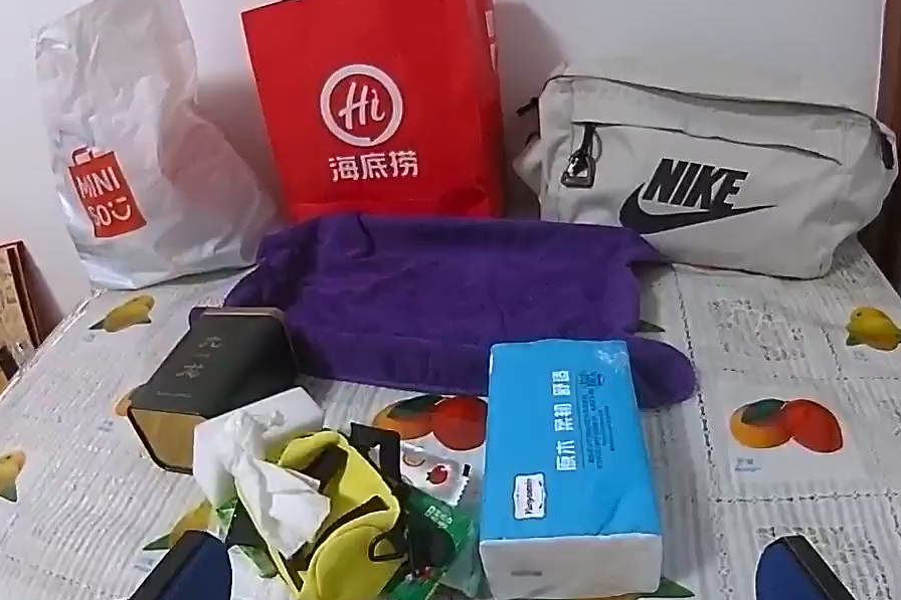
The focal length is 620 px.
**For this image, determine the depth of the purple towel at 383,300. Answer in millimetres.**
About 551 millimeters.

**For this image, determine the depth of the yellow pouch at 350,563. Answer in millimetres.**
About 280 millimeters.

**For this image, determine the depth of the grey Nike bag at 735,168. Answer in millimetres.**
About 515 millimeters.

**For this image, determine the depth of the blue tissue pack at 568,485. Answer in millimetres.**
About 297 millimeters.

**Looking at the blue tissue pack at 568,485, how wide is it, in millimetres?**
About 84 millimeters.

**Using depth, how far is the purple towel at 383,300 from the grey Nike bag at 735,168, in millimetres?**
About 343 millimeters.

